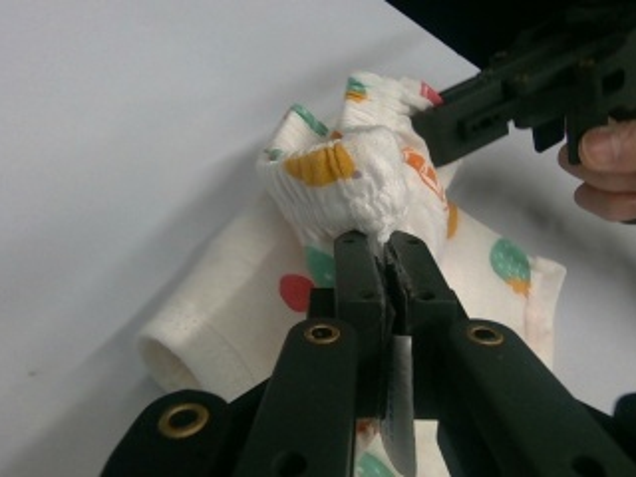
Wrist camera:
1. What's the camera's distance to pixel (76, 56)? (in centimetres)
The camera is 18.7 cm from pixel (76, 56).
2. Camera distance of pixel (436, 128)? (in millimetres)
It's about 167 mm away.
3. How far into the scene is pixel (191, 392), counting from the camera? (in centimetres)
Maybe 6.1 cm.
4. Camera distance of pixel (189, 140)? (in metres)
That's 0.182 m.
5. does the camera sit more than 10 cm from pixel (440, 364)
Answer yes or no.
No.
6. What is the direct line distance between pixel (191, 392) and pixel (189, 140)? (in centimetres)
Around 14.0 cm, point to point.
